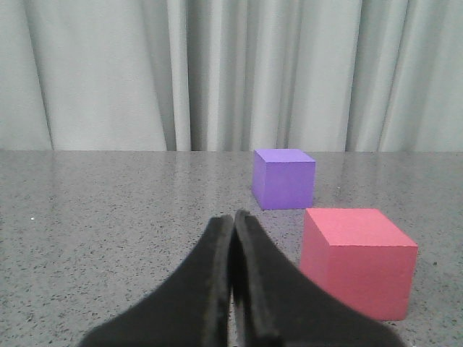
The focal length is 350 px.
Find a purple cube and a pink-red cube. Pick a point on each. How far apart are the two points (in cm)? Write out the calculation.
Purple cube: at (283, 176), depth ≈ 41.2 cm
Pink-red cube: at (357, 256), depth ≈ 23.4 cm
Difference across the image ≈ 4.8 cm
Depth difference = 41.2 - 23.4 = 17.8 cm
Straight-line distance = √(difference across the image² + depth difference²) = √(4.8² + 17.8²) = 18.4 cm
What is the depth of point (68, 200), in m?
0.43
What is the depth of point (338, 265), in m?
0.23
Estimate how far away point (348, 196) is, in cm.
47.2
